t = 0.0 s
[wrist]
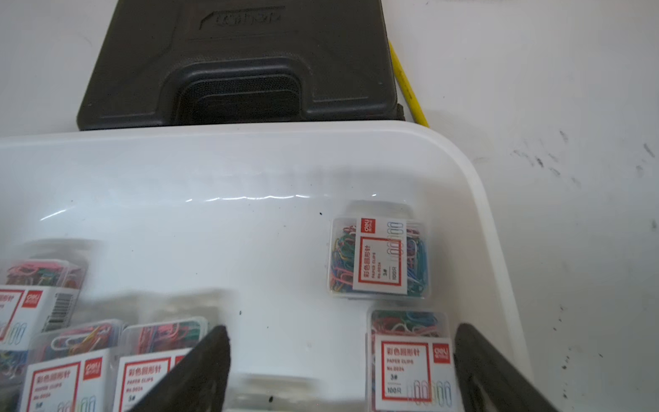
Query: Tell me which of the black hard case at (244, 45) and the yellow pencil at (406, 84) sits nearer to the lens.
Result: black hard case
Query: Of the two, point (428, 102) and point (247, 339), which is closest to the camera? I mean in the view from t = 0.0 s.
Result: point (247, 339)
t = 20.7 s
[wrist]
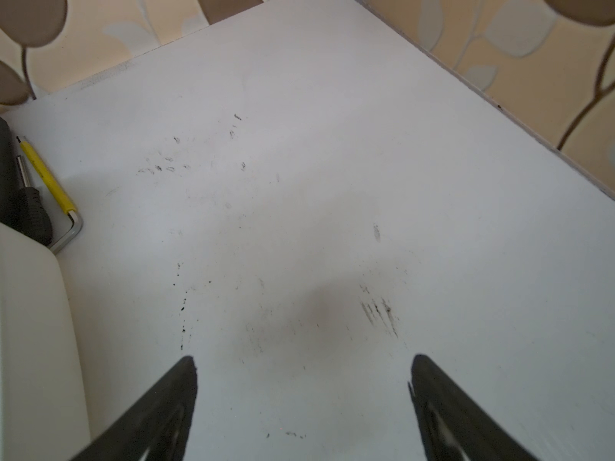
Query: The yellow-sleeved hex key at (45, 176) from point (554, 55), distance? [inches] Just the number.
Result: 21.0
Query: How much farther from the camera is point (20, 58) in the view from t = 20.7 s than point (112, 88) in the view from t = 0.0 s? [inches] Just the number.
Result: 4.5
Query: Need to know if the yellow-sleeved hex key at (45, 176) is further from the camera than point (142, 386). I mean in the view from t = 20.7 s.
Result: yes
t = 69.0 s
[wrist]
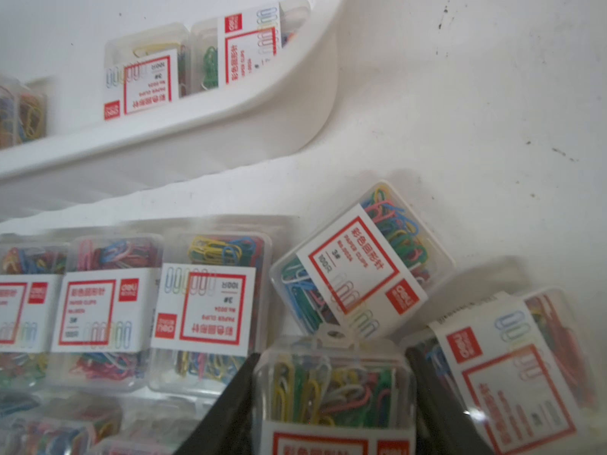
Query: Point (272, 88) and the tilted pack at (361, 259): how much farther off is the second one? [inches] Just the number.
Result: 1.1
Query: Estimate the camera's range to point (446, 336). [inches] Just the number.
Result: 3.8
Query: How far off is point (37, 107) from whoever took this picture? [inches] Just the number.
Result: 7.7
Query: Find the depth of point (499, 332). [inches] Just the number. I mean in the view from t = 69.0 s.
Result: 3.6
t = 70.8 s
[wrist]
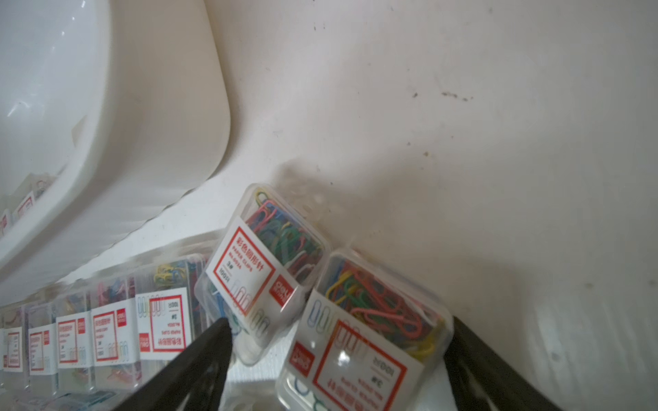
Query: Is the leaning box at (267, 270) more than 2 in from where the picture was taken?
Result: yes
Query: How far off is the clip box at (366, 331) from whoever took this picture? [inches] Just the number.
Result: 3.3
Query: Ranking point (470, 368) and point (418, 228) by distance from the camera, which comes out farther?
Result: point (418, 228)
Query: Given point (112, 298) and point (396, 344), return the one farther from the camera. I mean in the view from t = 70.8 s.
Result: point (112, 298)
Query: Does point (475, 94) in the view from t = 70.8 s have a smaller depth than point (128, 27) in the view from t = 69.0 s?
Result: yes
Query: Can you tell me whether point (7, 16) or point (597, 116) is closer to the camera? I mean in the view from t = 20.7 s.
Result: point (597, 116)
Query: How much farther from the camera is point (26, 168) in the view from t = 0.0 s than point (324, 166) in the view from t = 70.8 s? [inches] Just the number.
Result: 2.7
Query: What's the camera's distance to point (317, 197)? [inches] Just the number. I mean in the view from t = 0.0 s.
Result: 8.9
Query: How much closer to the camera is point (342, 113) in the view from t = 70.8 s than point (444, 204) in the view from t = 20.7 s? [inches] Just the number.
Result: 4.1
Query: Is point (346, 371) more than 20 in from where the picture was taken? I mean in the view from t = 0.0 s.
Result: no
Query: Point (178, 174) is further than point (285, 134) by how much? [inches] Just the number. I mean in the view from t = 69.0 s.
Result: 1.0
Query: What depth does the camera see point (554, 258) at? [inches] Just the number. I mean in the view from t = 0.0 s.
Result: 8.4
